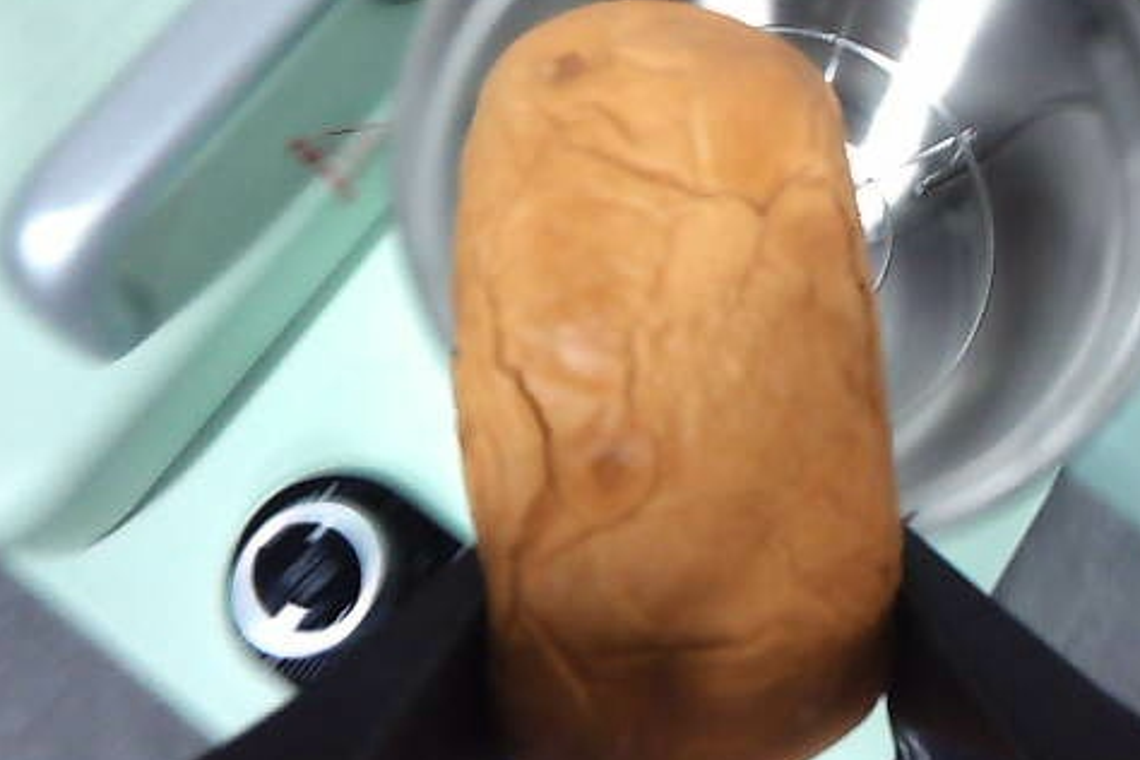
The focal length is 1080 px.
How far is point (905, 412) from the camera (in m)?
0.234
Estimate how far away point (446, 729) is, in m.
0.096
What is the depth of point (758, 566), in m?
0.094
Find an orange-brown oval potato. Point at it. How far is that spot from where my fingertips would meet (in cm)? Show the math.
Where the fingertips would meet: pixel (697, 569), depth ~ 12.3 cm
Orange-brown oval potato: pixel (672, 361), depth ~ 9.5 cm
Forward = object depth - fingertip depth = 9.5 - 12.3 = -2.8 cm
Right of the fingertips ~ -0.2 cm
Down from the fingertips ~ -2.5 cm
Total distance = sqrt(forward**2 + right**2 + down**2) = sqrt((-2.8)**2 + (-0.2)**2 + (-2.5)**2) = 3.8 cm
